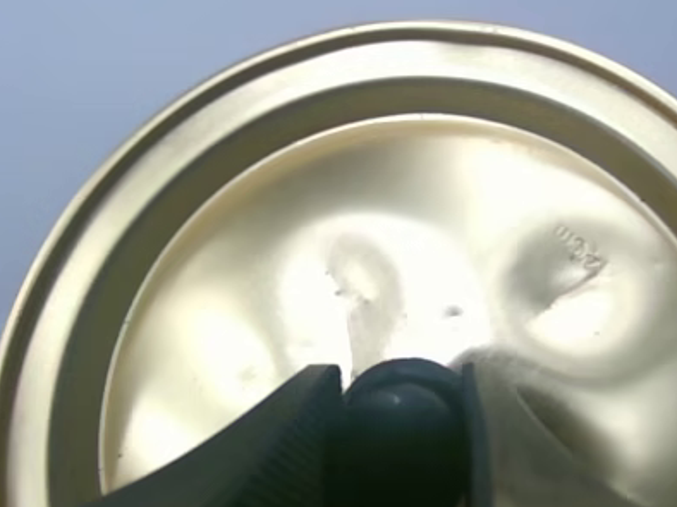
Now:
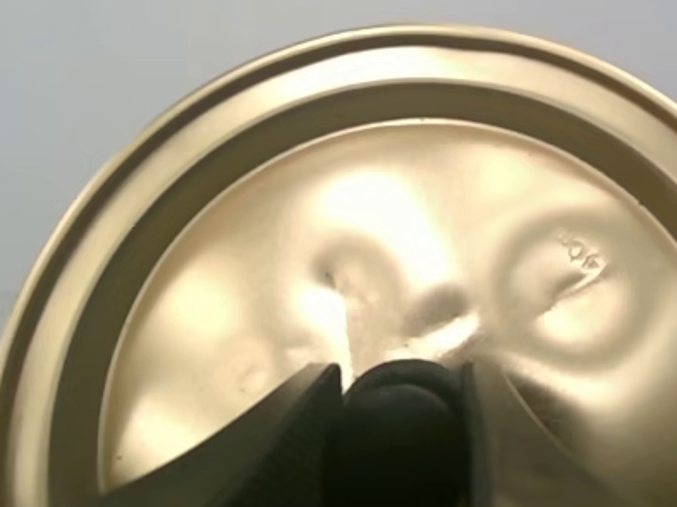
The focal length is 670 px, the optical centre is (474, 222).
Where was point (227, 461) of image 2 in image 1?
on the gripper
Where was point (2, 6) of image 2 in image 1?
out of view
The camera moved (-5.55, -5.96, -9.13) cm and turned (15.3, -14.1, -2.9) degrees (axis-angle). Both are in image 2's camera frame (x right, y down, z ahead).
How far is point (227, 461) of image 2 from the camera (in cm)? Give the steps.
Same point in image 1: it moves with the camera, so can't triangulate
Depth by eye ≈ 8.4 cm
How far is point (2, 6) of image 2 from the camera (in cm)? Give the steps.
Same point in image 1: out of view, so can't triangulate
Depth by eye ≈ 29.6 cm
